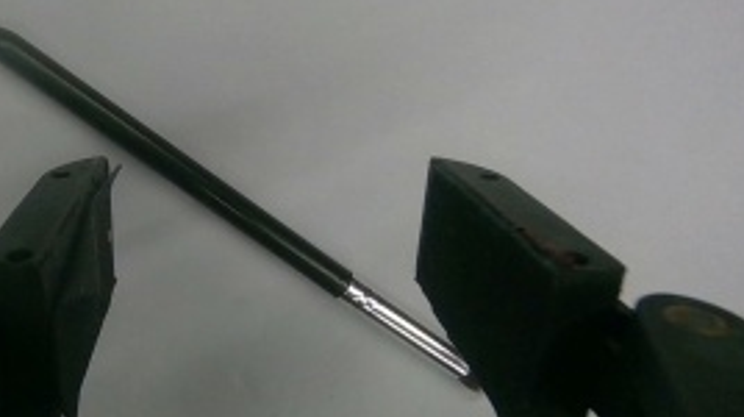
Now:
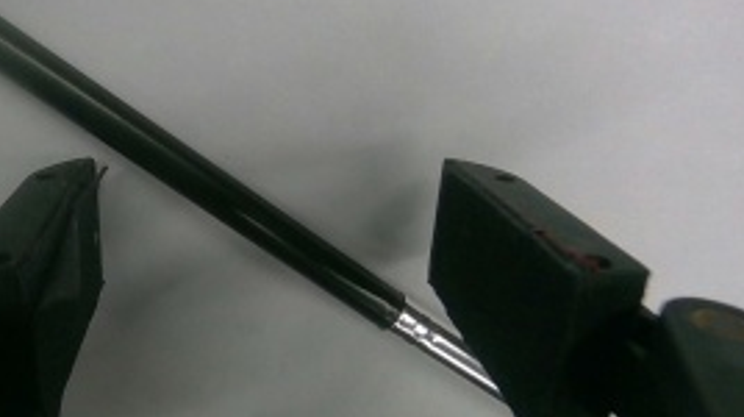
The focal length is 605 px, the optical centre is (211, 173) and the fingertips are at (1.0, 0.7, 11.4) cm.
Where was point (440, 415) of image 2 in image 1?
[383, 370]
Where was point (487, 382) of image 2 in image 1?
[430, 350]
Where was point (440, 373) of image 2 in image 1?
[381, 335]
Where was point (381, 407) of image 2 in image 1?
[338, 363]
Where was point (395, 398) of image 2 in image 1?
[348, 356]
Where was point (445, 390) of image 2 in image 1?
[383, 347]
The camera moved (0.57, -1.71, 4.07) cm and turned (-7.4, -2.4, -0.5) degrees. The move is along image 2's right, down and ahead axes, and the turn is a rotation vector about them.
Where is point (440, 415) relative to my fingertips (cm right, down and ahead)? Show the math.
Same point in image 1: (383, 370)
Lens distortion: small
Corrected for the turn = (383, 370) rotated by (7.4, 2.4, 0.5) degrees = (403, 290)
Shift in y = 290 - 415 = -125 px
Pixels from centre = 290 - 173 = 117 px
Depth = (focal length * move down - pixels from centre * move ahead) / shift = (605 * (-1.71) - 117 * 4.07) / (-125) = (-1034.55 - 476.19) / (-125) = -1510.74 / (-125) = 12.1 cm
Right of the camera = (x - centre x) * depth / focal length = (440 - 211) * 12.1 / 605 = 4.6 cm
Down from the camera = (y - centre y) * depth / focal length = (415 - 173) * 12.1 / 605 = 4.8 cm
Offset = (right, down, depth) - fingertips = (4.6, 4.8, 12.1) - (1.0, 0.7, 11.4) = (3.6, 4.1, 0.7) cm
Would the fingertips close on that exact spot? no
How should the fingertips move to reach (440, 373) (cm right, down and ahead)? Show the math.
Same point in image 1: (381, 335)
Lens distortion: small
Corrected for the turn = (381, 335) rotated by (7.4, 2.4, 0.5) degrees = (403, 257)
Shift in y = 257 - 373 = -116 px
Pixels from centre = 257 - 173 = 84 px
Depth = (focal length * move down - pixels from centre * move ahead) / shift = (605 * (-1.71) - 84 * 4.07) / (-116) = (-1034.55 - 341.88) / (-116) = -1376.43 / (-116) = 11.9 cm
Right of the camera = (x - centre x) * depth / focal length = (440 - 211) * 11.9 / 605 = 4.5 cm
Down from the camera = (y - centre y) * depth / focal length = (373 - 173) * 11.9 / 605 = 3.9 cm
Offset = (right, down, depth) - fingertips = (4.5, 3.9, 11.9) - (1.0, 0.7, 11.4) = (3.5, 3.2, 0.5) cm
Would the fingertips close on that exact spot? no
